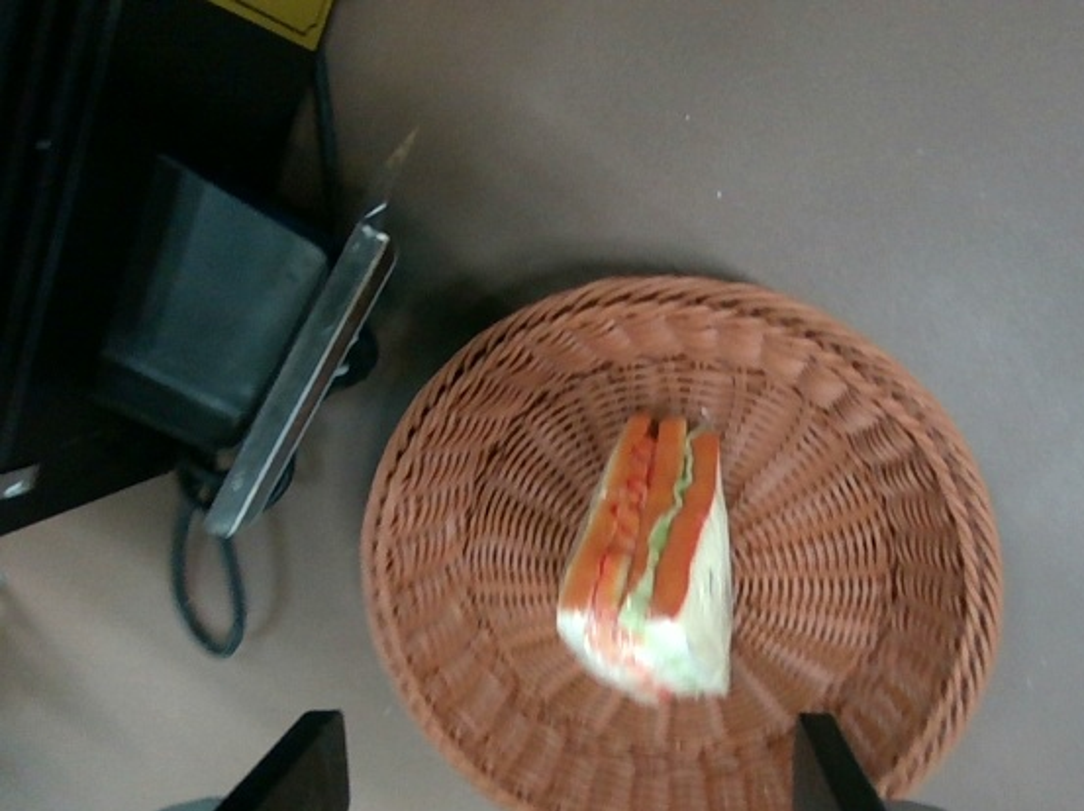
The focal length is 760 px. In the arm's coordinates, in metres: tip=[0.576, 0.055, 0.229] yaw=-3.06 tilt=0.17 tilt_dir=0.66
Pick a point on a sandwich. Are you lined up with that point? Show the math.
Sandwich: at (651, 559)
Going straight down, the gripper lands at: (649, 527)
Gap right in the picture ≈ 0.002 m
Gap up in the picture ≈ -0.008 m
Picture right, in the arm's axes = (cos(yaw), sin(yaw)) = (cos(-3.06), sin(-3.06)) = (-0.997, -0.082)
Picture up, in the arm's axes = (-sin(yaw), cos(yaw)) = (0.082, -0.997)
Move = gap right · picture right + gap up · picture up = 0.002 · (-0.997, -0.082) + (-0.008) · (0.082, -0.997) = (-0.003, 0.008) m
Target = tip + move = (0.576, 0.055) + (-0.003, 0.008) = (0.573, 0.063) m
Distance to move = √((-0.003)² + 0.008²) = 0.009 m
Lined up (within 0.02 m)? 0.009 < 0.02, so yes
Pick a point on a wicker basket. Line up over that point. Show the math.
Wicker basket: at (892, 492)
Going straight down, the gripper lands at: (649, 527)
Gap right in the picture ≈ 0.105 m
Gap up in the picture ≈ -0.005 m (measured in the arm's xy plane; from this camera angle, the point appears above the landing spot)
Picture right, in the arm's axes = (cos(yaw), sin(yaw)) = (cos(-3.06), sin(-3.06)) = (-0.997, -0.082)
Picture up, in the arm's axes = (-sin(yaw), cos(yaw)) = (0.082, -0.997)
Move = gap right · picture right + gap up · picture up = 0.105 · (-0.997, -0.082) + (-0.005) · (0.082, -0.997) = (-0.105, -0.004) m
Target = tip + move = (0.576, 0.055) + (-0.105, -0.004) = (0.471, 0.051) m
Distance to move = √((-0.105)² + (-0.004)²) = 0.105 m
Lined up before the move (within 0.02 m)? 0.105 ≥ 0.02, so no
